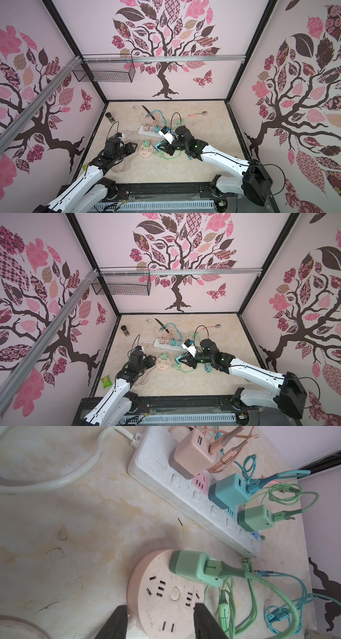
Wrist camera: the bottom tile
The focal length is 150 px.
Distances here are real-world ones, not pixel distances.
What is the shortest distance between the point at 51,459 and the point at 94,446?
0.166 ft

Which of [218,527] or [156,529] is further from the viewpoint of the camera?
[218,527]

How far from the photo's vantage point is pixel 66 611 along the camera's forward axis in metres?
0.134

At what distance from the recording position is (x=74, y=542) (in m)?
0.145

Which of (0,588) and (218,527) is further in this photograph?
(218,527)

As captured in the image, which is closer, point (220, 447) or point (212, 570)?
point (212, 570)

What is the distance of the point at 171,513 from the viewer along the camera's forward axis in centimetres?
23.0

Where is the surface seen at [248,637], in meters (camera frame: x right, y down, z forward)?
(0.153, 0.195, 0.310)

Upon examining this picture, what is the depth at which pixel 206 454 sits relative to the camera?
17.5 cm

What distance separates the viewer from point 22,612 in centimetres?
11.6

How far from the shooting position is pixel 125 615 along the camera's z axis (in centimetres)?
9.2

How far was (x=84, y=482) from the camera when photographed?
0.158m

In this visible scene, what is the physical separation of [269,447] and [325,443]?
29.4cm

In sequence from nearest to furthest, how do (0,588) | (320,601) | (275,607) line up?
1. (0,588)
2. (275,607)
3. (320,601)

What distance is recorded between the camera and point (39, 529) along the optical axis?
12.8 cm

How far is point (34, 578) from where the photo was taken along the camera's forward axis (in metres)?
0.123

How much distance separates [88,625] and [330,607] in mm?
880

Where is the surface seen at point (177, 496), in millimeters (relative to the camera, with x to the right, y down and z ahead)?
(9, -46, 206)

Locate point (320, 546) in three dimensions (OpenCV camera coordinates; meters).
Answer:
(0.640, 0.055, 0.690)

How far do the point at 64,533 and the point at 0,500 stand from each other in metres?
0.053

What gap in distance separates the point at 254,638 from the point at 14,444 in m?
0.467

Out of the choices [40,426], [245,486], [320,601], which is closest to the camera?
[40,426]

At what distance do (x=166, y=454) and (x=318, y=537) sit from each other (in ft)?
2.708
